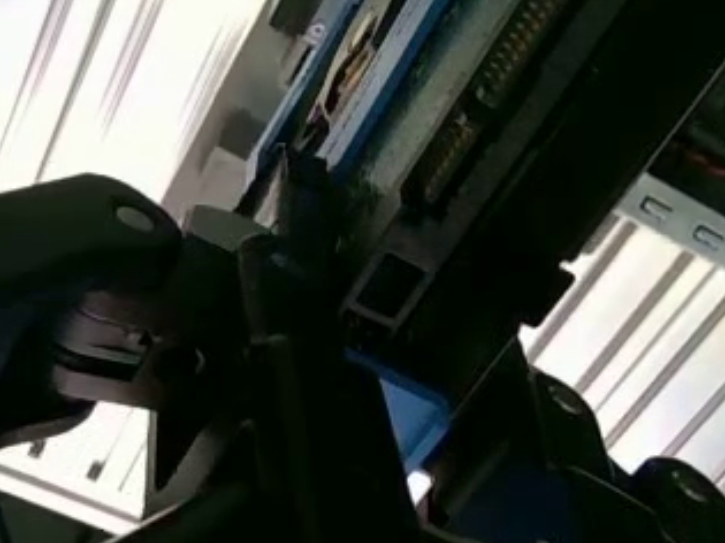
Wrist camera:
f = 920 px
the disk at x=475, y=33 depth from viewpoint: 121 mm
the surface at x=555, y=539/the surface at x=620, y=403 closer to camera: the surface at x=555, y=539
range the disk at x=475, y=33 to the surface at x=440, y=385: 47 mm
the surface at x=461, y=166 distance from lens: 118 mm
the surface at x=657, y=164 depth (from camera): 324 mm
